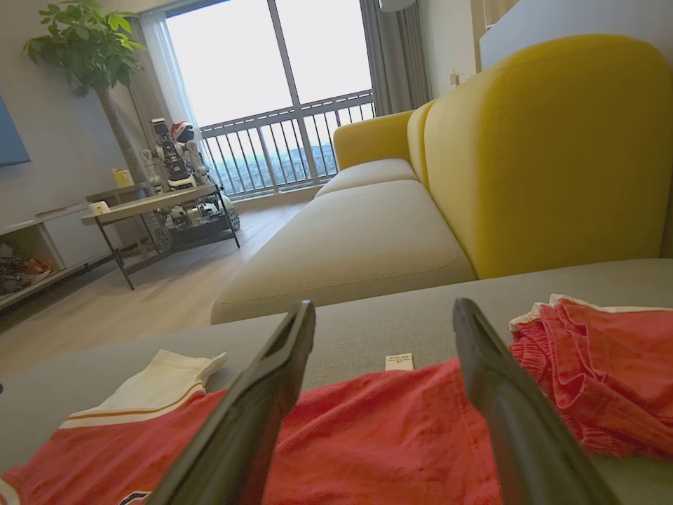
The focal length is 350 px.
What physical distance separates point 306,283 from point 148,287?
1.80 meters

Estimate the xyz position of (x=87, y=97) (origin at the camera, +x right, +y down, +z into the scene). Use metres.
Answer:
(-2.143, -1.331, 3.300)

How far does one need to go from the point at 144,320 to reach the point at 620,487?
1855mm

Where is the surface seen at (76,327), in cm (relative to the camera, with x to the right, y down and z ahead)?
(-128.1, 37.3, 181.6)

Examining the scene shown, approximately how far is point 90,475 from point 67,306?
231.9cm

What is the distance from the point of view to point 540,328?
275mm

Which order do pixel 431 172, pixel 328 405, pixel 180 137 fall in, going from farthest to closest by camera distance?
pixel 180 137
pixel 431 172
pixel 328 405

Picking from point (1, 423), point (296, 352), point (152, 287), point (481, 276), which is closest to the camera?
point (296, 352)

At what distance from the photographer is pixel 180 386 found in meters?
0.38

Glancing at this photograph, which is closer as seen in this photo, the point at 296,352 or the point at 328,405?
the point at 296,352

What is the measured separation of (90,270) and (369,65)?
10.047 feet

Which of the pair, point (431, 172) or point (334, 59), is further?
point (334, 59)

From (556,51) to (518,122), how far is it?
0.369 feet

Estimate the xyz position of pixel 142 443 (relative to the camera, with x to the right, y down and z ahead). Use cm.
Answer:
(-16.8, 16.7, 30.6)

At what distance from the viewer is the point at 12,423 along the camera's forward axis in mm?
408

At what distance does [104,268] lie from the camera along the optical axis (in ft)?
9.57

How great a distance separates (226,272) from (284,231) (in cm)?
108.1

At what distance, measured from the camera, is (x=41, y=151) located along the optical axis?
279.3 cm

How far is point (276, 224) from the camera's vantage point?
3123mm

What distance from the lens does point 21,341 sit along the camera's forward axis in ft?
5.91

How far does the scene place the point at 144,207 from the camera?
7.063ft

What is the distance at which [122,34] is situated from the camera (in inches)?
126.09
